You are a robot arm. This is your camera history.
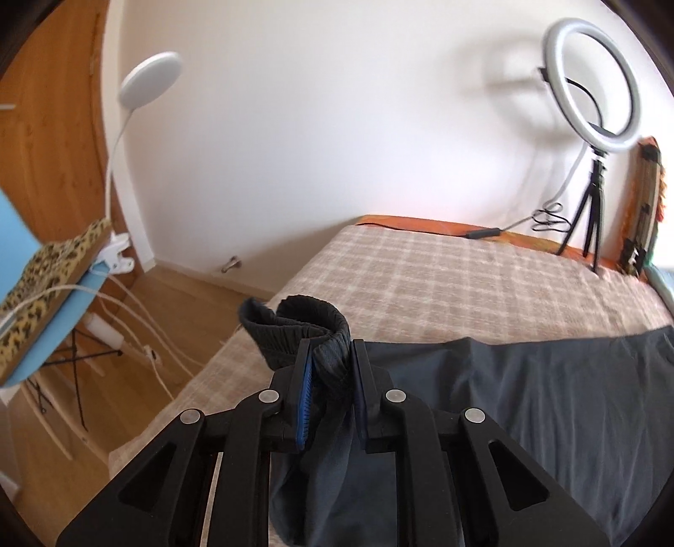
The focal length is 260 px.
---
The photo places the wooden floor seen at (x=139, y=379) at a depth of 60.4 centimetres.
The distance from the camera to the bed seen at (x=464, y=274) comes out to 32.1 centimetres.
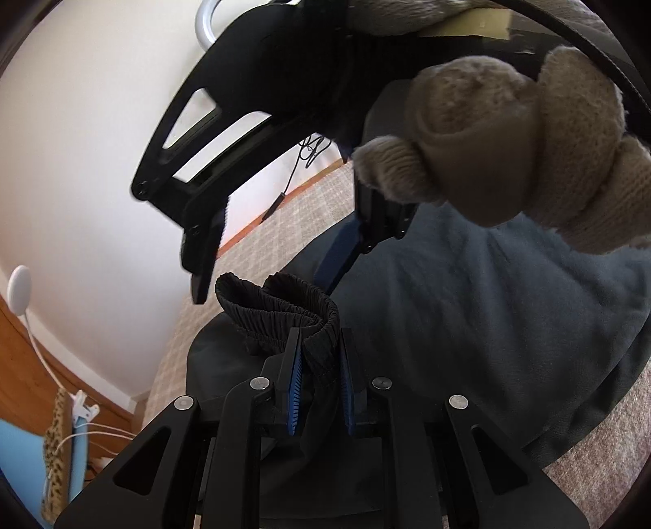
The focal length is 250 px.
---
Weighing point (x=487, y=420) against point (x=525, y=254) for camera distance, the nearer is point (x=487, y=420).
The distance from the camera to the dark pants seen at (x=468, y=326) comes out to 10.5 centimetres.
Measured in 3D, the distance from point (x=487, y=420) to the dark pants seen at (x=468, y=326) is 6.2 centimetres.
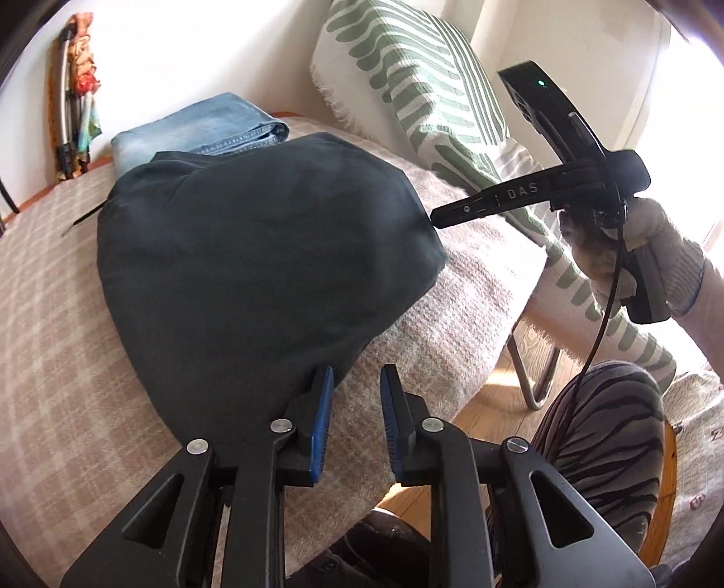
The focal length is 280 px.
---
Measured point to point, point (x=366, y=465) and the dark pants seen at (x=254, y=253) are 14.1 centimetres apart.
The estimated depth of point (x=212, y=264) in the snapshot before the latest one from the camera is 10.3 centimetres.
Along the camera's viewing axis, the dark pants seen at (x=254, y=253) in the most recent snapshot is 16.5 centimetres out.
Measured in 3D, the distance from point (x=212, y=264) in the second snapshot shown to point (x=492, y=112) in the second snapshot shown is 11.1 centimetres.
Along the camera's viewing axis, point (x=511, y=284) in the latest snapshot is 26.2 centimetres out.
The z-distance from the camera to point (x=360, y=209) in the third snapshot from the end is 58.2 centimetres.
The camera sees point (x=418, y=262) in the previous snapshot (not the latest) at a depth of 15.7 centimetres.
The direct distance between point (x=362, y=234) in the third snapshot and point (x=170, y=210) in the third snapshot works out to 14.9 centimetres.
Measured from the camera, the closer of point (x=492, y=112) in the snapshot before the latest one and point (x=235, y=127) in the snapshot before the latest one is point (x=492, y=112) in the snapshot before the latest one.
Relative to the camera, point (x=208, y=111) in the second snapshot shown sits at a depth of 42.6 centimetres.
